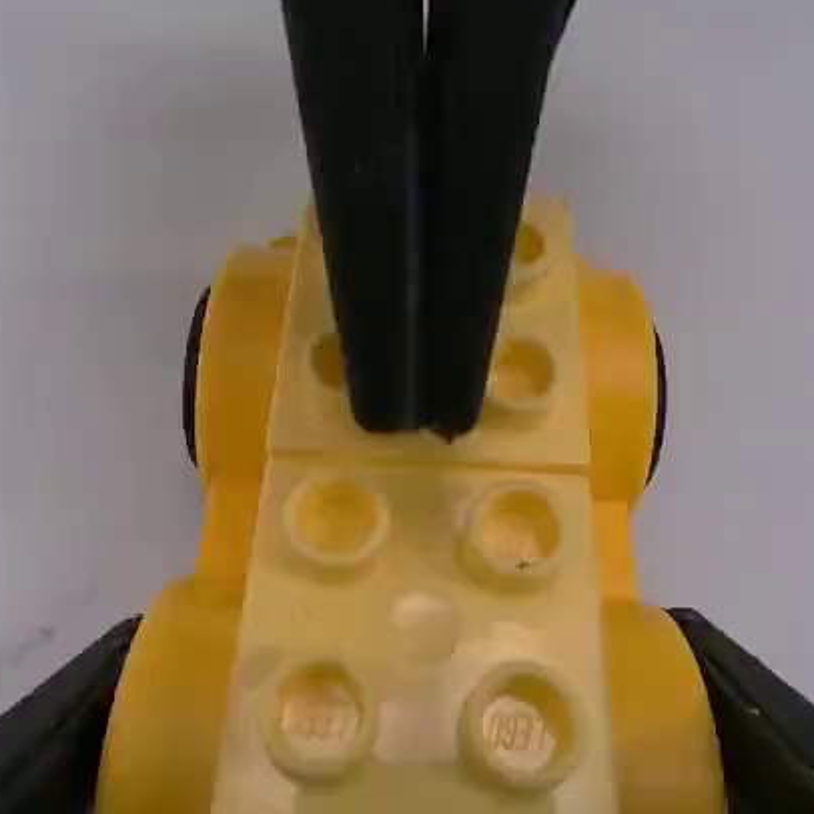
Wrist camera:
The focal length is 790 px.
1. in my own camera frame should I move up or down so I'm pointing straight at the partly built yellow toy car @ [418, 586]
Up.
